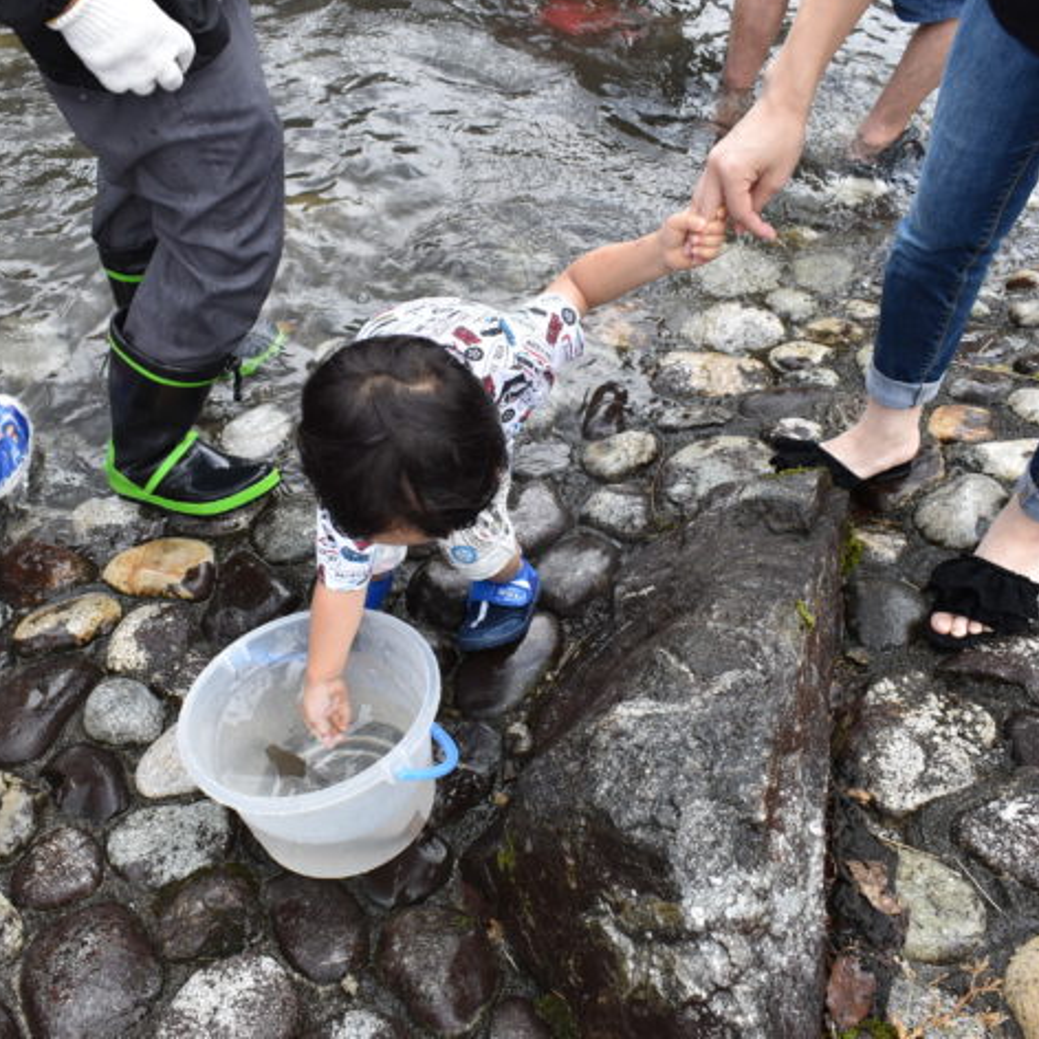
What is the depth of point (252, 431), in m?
3.09
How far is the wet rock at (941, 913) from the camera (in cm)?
184.6
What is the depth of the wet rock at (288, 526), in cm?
273.4
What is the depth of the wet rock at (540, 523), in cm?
270.5
